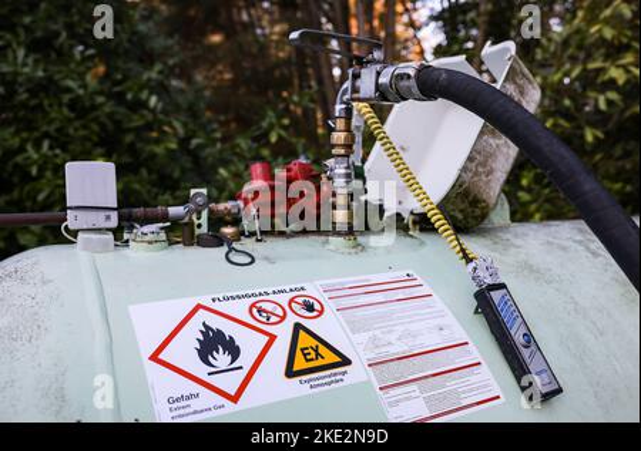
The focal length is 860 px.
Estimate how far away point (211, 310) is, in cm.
125.4
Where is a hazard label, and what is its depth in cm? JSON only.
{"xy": [238, 352], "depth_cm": 121.4}
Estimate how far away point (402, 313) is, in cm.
135.4
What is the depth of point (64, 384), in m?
1.127
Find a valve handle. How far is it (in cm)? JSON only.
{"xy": [324, 36], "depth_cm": 155.8}
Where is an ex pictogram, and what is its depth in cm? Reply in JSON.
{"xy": [312, 353], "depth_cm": 124.7}
